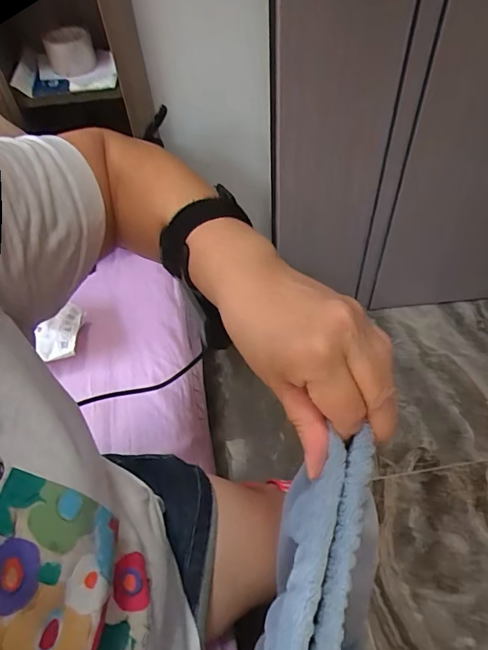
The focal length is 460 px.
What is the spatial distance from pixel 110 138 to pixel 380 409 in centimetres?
27.3

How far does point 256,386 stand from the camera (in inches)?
44.47

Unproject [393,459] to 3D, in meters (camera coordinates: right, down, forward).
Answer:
(0.335, 0.302, 1.026)

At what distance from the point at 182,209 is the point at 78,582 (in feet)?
0.759

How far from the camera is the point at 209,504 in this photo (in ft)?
1.729

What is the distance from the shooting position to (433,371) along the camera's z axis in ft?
3.814

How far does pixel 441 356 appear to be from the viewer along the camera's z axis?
1.184m

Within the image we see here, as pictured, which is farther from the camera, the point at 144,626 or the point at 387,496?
the point at 387,496

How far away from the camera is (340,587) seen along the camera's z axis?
0.213 meters

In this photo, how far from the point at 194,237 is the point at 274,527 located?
418mm

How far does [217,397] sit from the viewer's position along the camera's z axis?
1.174 meters

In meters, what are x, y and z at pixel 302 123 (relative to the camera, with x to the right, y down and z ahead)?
(0.145, -0.499, 1.128)

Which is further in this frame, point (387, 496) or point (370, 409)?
point (387, 496)

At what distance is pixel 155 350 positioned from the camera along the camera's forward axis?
0.757 m

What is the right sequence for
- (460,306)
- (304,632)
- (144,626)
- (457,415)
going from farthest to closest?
(460,306), (457,415), (144,626), (304,632)

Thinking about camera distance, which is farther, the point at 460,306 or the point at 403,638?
the point at 460,306

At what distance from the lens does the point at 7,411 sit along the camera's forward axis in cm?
25.0

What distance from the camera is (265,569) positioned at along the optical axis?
0.541 meters

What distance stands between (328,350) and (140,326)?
2.014ft

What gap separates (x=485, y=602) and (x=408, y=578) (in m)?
0.139

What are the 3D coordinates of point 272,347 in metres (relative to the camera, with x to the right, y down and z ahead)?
(0.014, 0.011, 0.229)

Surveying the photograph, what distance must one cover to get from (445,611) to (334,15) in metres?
1.071

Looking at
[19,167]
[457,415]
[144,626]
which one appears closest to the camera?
[19,167]
